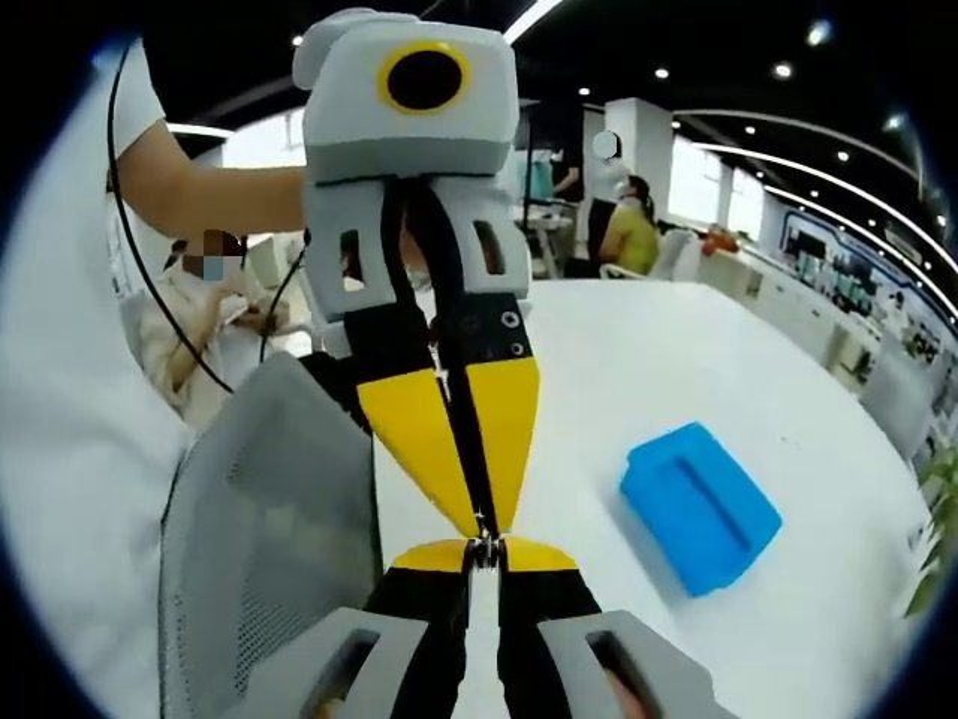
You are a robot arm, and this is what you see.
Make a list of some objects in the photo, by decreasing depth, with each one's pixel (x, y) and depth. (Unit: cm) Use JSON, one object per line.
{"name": "white cabinet", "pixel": [723, 271], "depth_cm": 222.2}
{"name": "gray mesh chair", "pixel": [674, 241], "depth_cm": 147.9}
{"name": "blue plastic box", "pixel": [710, 520], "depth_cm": 25.0}

